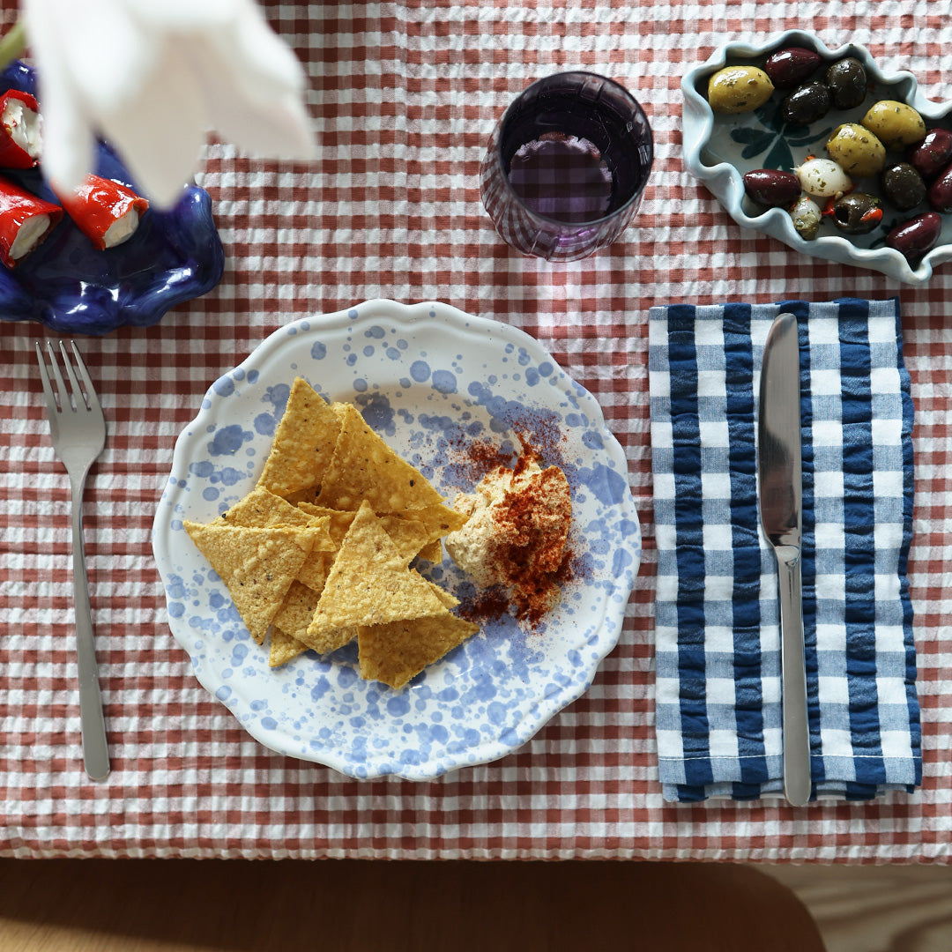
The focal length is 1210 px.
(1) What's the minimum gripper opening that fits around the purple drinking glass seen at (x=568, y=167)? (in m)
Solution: ~0.074 m
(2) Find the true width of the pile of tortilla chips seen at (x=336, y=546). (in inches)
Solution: ~5.1 in
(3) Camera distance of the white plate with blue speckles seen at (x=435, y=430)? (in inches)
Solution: ~22.4 in
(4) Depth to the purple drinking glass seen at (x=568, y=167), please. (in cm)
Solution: ~55.3 cm
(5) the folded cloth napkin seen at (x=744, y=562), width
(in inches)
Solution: ~4.6 in
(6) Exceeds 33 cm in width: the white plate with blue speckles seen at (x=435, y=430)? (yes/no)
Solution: No
